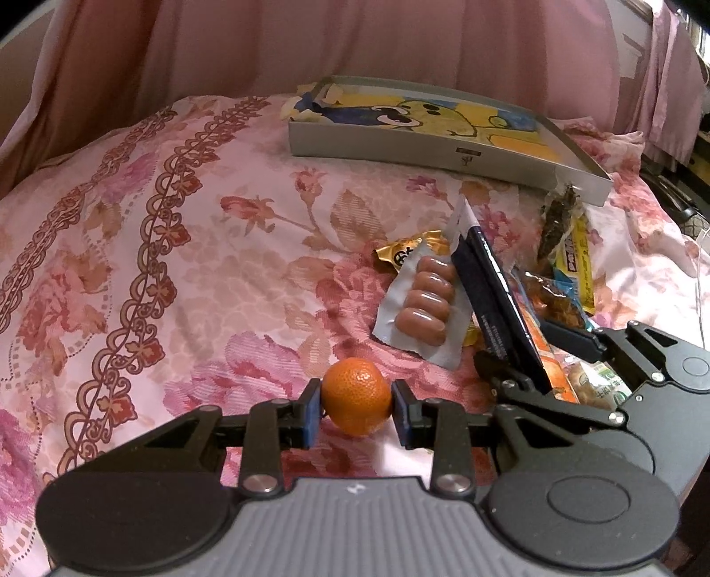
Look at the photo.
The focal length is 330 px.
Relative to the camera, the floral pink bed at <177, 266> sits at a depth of 22 cm.
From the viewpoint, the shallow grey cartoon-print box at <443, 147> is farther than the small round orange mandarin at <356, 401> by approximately 13 cm.
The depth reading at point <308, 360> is 21 cm.
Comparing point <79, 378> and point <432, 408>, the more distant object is point <79, 378>.
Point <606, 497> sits 4 cm from the camera.
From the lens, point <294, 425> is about 10 cm away.
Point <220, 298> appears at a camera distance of 22 cm.
